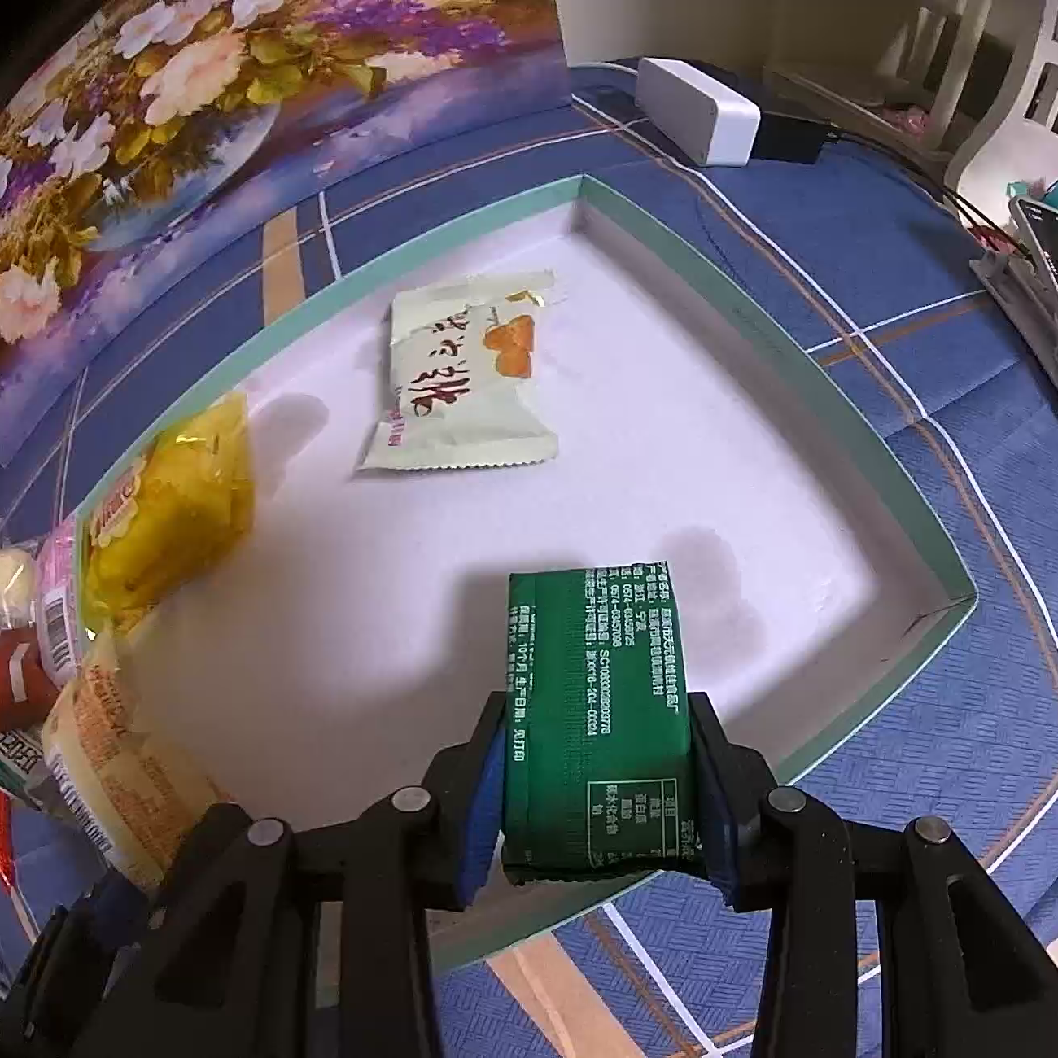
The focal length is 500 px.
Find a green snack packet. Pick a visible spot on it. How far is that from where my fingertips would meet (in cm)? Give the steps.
Where the fingertips would meet: pixel (594, 708), depth ≈ 12.9 cm
Green snack packet: pixel (599, 798), depth ≈ 9.0 cm
Forward = object depth − fingertip depth = 9.0 − 12.9 = -3.9 cm
Right of the fingertips ≈ 0.1 cm
Down from the fingertips ≈ 0.8 cm
Distance = √(forward² + right² + down²) = √((-3.9)² + 0.1² + 0.8²) = 4.0 cm
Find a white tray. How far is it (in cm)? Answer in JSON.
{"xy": [314, 670], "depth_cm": 14.7}
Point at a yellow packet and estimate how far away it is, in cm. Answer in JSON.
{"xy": [178, 509], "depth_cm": 12.8}
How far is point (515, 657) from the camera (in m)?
0.102
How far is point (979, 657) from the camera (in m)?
0.142
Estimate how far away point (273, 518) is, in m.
0.162
